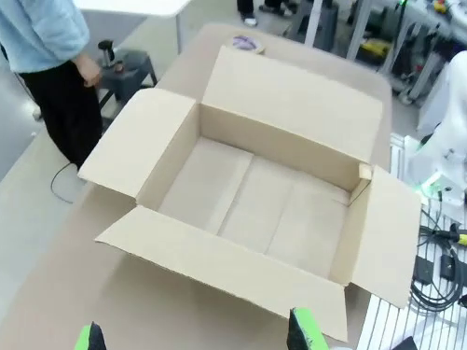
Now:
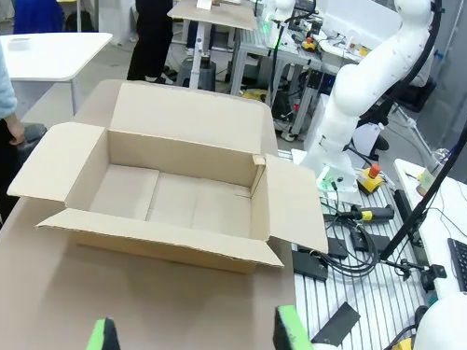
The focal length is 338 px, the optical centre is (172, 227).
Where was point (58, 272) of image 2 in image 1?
[124, 261]
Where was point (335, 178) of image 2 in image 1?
[442, 187]
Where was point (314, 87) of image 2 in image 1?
[440, 53]
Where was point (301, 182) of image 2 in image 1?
[404, 212]
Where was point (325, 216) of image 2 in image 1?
[423, 228]
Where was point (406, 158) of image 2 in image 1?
out of view
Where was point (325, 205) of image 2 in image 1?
[426, 215]
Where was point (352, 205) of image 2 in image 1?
[453, 223]
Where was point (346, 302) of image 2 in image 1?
[411, 337]
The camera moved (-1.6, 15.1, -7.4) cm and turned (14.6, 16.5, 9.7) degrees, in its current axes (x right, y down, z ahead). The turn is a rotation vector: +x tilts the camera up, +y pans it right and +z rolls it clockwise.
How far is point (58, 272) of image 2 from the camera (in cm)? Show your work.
Same point in image 1: (124, 261)
Lens distortion: too large to triangulate
Estimated depth ≈ 58.7 cm
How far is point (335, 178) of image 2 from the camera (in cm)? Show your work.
Same point in image 1: (442, 187)
Lens distortion: too large to triangulate
Estimated depth ≈ 100.2 cm
